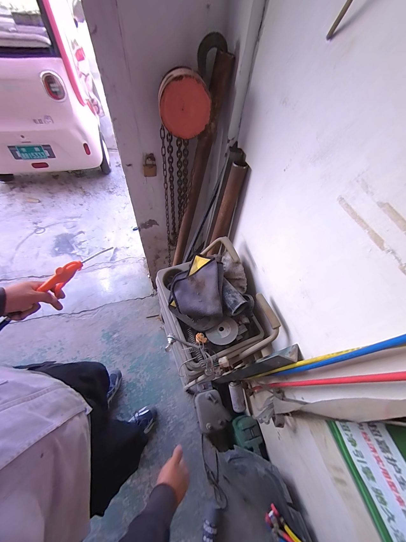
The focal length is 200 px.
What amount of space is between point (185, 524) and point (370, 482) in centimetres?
101.1

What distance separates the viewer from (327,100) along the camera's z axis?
34.5 centimetres

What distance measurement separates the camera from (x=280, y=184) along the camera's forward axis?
50.6cm

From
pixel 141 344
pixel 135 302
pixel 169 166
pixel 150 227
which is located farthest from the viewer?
pixel 135 302

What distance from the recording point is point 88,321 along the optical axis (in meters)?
1.381

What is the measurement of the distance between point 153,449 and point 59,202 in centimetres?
228.3

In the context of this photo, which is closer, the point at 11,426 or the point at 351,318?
the point at 11,426

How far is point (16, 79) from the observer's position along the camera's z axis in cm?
150.9

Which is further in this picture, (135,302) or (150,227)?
(135,302)

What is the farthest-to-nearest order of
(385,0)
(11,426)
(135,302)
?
(135,302)
(385,0)
(11,426)

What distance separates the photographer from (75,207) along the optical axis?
2.058 m

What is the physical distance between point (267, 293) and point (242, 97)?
0.561 m

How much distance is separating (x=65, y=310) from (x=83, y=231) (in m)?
0.805

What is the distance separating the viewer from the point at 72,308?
1.422m

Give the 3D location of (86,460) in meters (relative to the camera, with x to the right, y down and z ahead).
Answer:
(-0.188, 0.306, 0.328)

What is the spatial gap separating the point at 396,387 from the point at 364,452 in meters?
0.184

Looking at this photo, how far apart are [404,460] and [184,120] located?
0.824m

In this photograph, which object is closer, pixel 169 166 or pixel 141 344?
pixel 169 166

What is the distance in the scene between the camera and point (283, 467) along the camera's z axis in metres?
0.739

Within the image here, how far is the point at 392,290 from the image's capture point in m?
0.301

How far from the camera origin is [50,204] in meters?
2.061

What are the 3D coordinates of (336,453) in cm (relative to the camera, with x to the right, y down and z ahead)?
(30.9, 42.2, 46.9)

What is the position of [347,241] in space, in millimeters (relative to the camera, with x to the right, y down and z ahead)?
(257, -52, 362)
